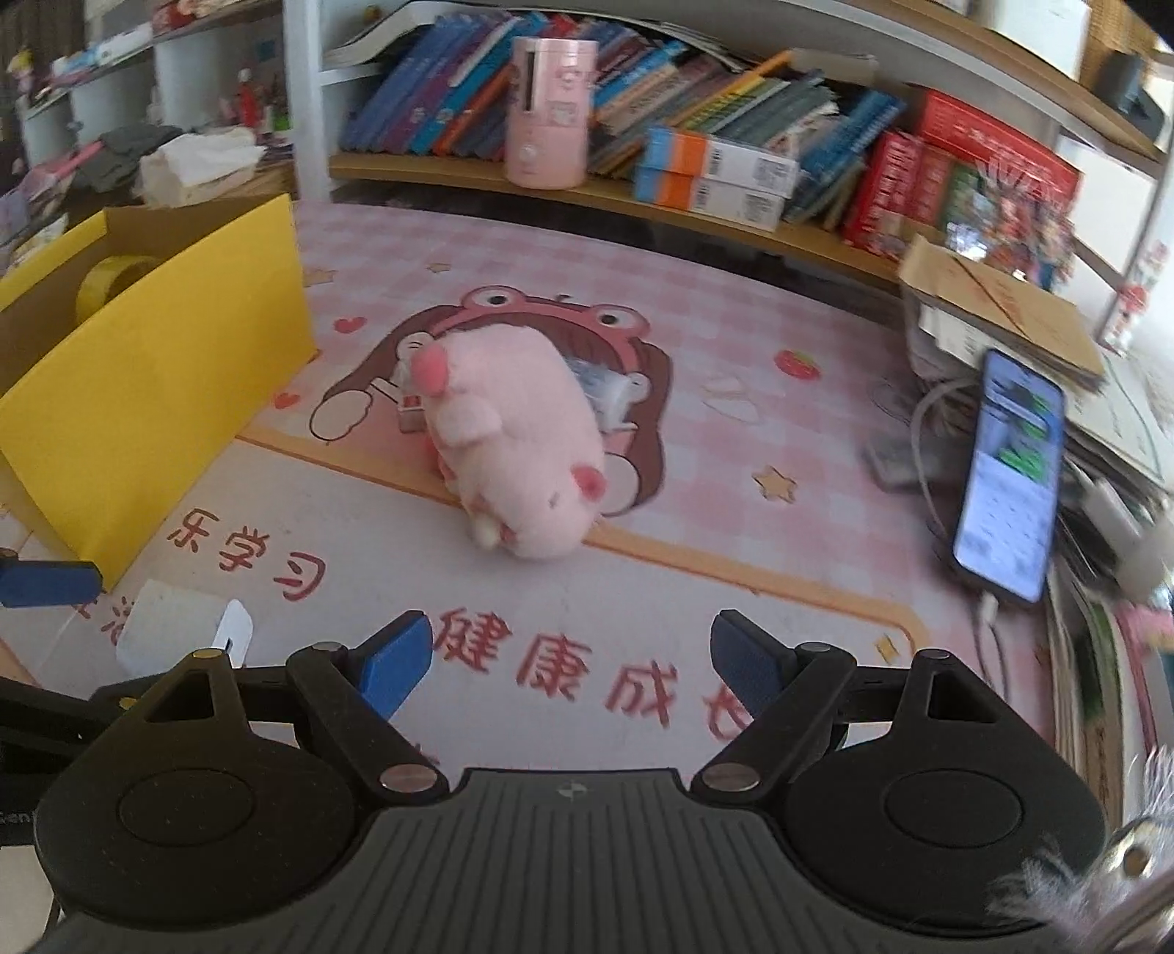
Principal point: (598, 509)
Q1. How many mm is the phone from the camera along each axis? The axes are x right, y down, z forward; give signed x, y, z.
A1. (263, -12, 250)

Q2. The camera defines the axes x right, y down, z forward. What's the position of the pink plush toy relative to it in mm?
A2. (-22, -16, 216)

